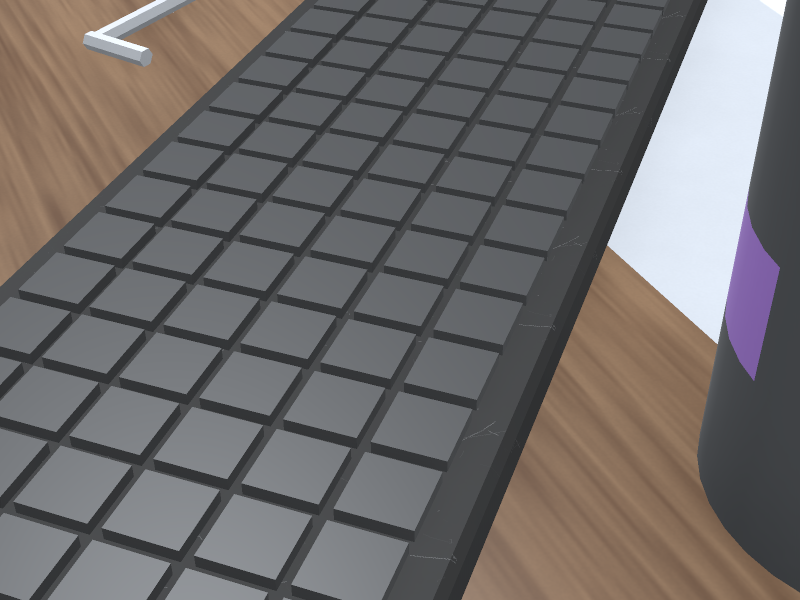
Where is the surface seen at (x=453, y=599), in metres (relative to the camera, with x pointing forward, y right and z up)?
(0.219, 0.010, -0.054)

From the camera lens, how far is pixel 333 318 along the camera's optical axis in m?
0.271

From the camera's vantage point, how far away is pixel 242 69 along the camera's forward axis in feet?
1.234

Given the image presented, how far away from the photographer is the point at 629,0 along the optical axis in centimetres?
41.0

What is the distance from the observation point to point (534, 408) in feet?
0.859

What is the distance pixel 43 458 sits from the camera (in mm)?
239

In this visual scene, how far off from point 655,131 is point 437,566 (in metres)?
0.200

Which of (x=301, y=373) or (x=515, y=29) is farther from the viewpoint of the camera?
(x=515, y=29)

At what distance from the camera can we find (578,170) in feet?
1.054

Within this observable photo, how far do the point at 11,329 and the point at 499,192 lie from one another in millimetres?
126

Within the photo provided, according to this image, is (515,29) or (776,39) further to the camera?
(776,39)

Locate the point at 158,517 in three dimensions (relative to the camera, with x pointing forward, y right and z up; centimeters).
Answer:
(22.3, -4.5, -4.0)

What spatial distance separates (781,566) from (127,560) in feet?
0.391

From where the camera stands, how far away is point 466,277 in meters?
0.283

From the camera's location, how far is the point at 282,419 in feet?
0.817

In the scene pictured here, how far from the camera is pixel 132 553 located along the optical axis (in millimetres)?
217

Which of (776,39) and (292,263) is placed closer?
(292,263)

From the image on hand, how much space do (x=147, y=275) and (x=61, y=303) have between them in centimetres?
2.1

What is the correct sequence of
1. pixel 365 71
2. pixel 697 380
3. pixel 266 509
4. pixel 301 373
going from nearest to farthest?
pixel 266 509 → pixel 301 373 → pixel 697 380 → pixel 365 71

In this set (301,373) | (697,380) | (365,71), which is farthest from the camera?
(365,71)

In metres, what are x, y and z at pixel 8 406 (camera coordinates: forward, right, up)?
(0.248, -0.080, -0.022)

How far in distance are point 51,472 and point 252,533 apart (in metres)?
0.043

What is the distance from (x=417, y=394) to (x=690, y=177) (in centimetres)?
14.0
